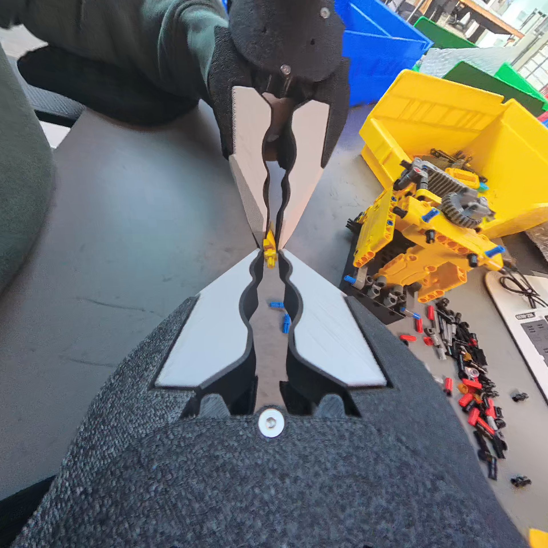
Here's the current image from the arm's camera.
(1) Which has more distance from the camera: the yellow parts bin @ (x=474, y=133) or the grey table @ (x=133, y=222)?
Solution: The yellow parts bin.
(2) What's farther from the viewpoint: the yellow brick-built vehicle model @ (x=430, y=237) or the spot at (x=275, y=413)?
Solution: The yellow brick-built vehicle model @ (x=430, y=237).
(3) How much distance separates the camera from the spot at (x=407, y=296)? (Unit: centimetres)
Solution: 20 centimeters.
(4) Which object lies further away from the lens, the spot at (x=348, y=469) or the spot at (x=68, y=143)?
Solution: The spot at (x=68, y=143).
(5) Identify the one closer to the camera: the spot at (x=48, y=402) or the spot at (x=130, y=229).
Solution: The spot at (x=48, y=402).
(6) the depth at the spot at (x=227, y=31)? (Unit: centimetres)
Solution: 14 centimeters.
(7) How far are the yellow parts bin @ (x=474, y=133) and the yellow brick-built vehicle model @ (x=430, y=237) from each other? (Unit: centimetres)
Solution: 45 centimeters.
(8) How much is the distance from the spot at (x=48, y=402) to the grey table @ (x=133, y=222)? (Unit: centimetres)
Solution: 13 centimeters.
